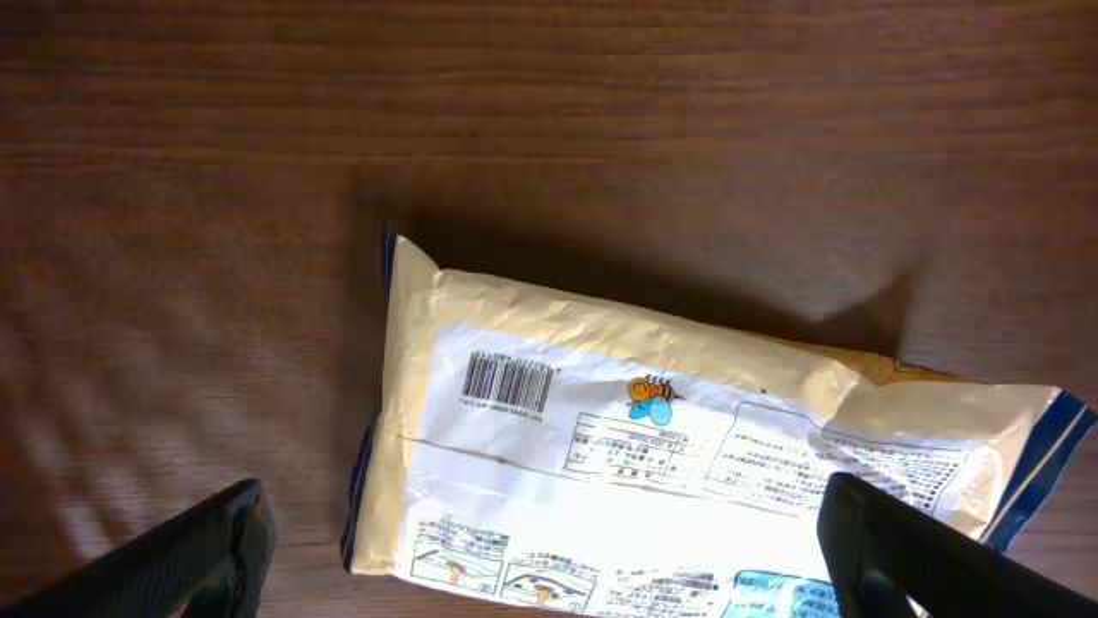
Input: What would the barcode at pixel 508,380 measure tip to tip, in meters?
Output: 0.025
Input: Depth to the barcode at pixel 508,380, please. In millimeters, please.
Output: 165
